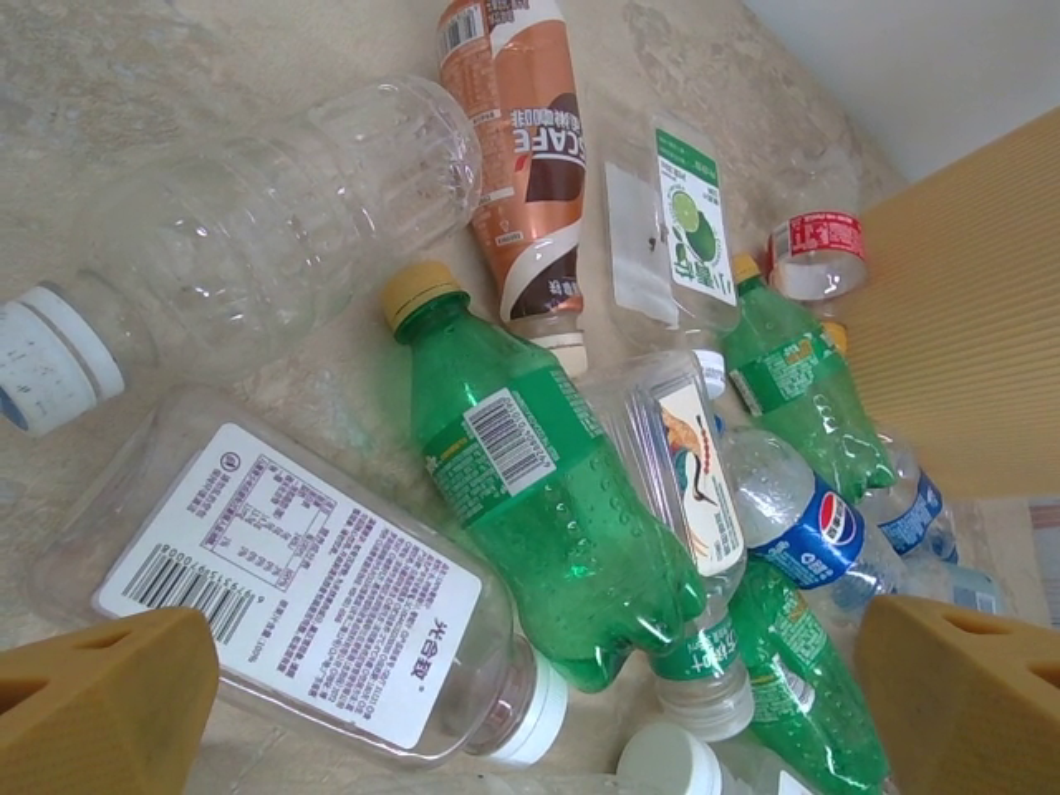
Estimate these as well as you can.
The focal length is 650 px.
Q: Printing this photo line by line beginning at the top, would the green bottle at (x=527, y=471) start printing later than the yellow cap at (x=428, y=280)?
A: yes
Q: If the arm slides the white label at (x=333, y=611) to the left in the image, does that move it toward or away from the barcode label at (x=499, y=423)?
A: away from
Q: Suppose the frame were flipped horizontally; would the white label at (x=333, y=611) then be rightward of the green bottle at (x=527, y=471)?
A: yes
